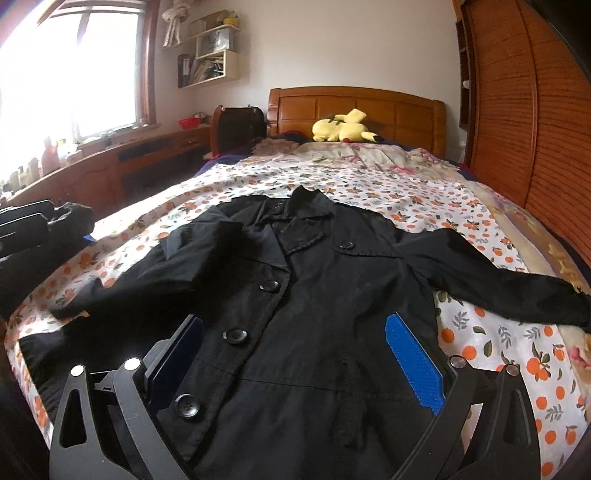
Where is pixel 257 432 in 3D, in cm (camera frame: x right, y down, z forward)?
(-2.9, 13.8, 13.0)

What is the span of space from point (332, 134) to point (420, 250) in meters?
1.406

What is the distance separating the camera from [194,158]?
5.119 feet

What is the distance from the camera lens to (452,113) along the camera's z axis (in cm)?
130.2

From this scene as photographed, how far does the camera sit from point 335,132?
1.446m

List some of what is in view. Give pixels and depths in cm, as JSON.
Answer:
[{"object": "black coat", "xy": [314, 295], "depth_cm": 28.2}, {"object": "headboard", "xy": [353, 103], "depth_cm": 148.2}, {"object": "yellow plush toy", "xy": [344, 129], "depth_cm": 142.9}]

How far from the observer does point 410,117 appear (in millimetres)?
1391

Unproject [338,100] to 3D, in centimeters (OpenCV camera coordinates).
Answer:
(34.5, -120.5, 150.6)

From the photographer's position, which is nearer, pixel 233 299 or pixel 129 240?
pixel 233 299

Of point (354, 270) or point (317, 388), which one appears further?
point (354, 270)

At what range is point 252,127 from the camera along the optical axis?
1546 millimetres

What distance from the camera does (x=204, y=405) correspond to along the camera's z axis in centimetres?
14.8

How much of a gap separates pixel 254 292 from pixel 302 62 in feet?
6.713

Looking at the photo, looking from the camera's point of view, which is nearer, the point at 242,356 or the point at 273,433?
the point at 273,433

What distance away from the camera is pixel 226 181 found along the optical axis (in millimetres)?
721

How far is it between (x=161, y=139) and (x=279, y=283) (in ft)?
5.057

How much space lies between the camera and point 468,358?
0.186 metres

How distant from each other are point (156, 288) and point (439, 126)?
200.5 cm
